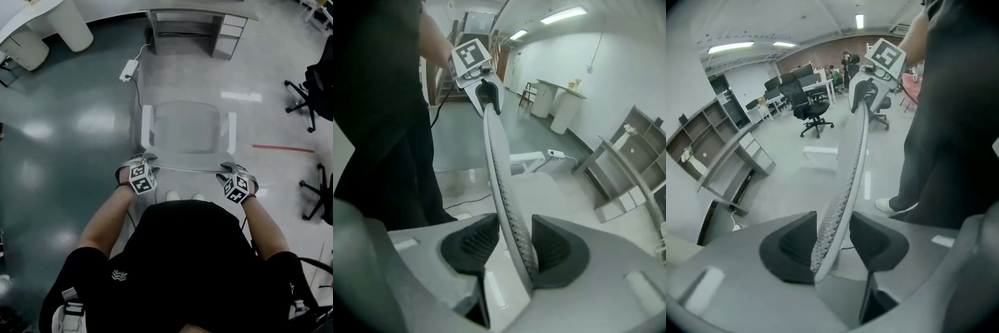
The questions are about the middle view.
- Does the spot at pixel (x=530, y=77) appear closer to the camera than the spot at pixel (x=546, y=80) in this picture? Answer in JSON.
- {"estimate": false}
- How far back from the lens is the spot at pixel (x=591, y=122)? [feet] No need to be exact. Answer in JSON.
- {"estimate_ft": 4}
- What is the distance between the camera and the spot at pixel (x=562, y=90)? [feet] No need to be exact. Answer in JSON.
- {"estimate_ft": 5}
- The spot at pixel (x=447, y=182) or the spot at pixel (x=476, y=135), which one's closer? Answer in JSON.
- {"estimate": "spot at pixel (x=447, y=182)"}
